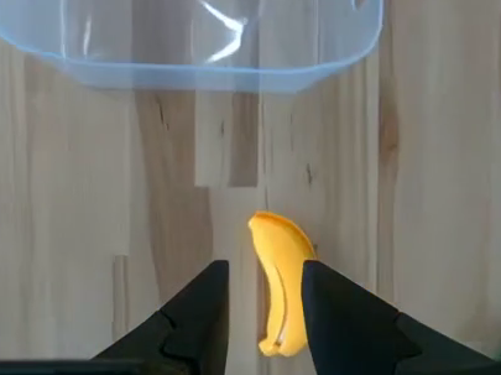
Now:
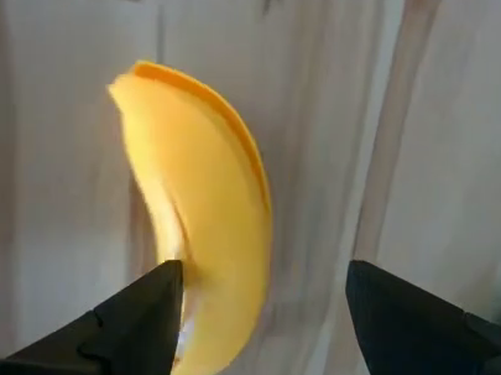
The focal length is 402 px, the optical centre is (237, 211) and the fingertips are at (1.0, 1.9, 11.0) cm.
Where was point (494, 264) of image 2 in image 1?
[484, 301]
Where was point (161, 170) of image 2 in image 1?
[270, 256]
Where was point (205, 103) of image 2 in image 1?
[284, 225]
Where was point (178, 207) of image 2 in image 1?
[279, 268]
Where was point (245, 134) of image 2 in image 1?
[304, 236]
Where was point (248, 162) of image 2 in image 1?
[306, 248]
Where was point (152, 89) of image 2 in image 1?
[263, 222]
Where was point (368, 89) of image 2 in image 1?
[367, 212]
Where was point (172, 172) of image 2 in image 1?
[275, 254]
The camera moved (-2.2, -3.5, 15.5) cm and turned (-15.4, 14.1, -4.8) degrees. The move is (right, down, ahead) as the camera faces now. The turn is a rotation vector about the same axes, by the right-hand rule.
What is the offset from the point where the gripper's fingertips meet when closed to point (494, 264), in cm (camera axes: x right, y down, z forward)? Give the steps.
In image 1: (484, 301)
Lens distortion: small
Without the rotation = (484, 301) rotated by (15.4, -14.1, 4.8) degrees = (356, 201)
Parallax in x = 356 - 494 = -138 px
Pixels from centre = 356 - 237 = 119 px
Depth = (focal length * move right - pixels from centre * move ahead) / parallax = (402 * (-2.2) - 119 * 15.5) / (-138) = (-884.4 - 1844.5) / (-138) = -2728.9 / (-138) = 19.8 cm
Right of the camera: about 12.9 cm
Down from the camera: about 2.6 cm
Offset = (right, down, depth) - fingertips = (12.9, 2.6, 19.8) - (1.0, 1.9, 11.0) = (11.9, 0.7, 8.8) cm
Would the fingertips close on that exact spot? no
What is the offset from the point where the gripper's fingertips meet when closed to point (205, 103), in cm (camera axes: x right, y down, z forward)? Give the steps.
In image 1: (284, 225)
Lens distortion: small, but there's too little parallax to triangulate reliably
Depth: about 10.7 cm
Right of the camera = (x - centre x) * depth / focal length = (205 - 237) * 10.7 / 402 = -0.9 cm
Down from the camera = (y - centre y) * depth / focal length = (103 - 211) * 10.7 / 402 = -2.9 cm
Offset = (right, down, depth) - fingertips = (-0.9, -2.9, 10.7) - (1.0, 1.9, 11.0) = (-1.9, -4.8, -0.3) cm
Would the fingertips close on that exact spot? no
